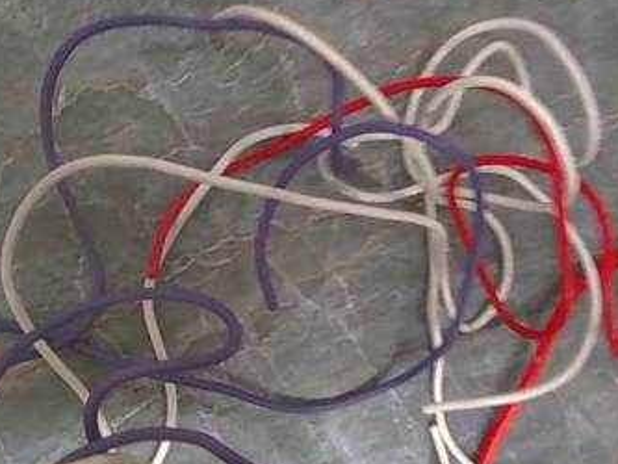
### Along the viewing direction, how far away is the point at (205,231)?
The depth is 14.2 cm.

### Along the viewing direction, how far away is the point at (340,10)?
The depth is 14.8 cm.

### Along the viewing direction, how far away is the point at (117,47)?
The depth is 13.7 cm.

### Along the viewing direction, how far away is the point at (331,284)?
The depth is 14.9 cm.

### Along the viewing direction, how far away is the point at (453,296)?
The depth is 15.6 cm.

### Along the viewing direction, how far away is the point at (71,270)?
The depth is 13.6 cm.

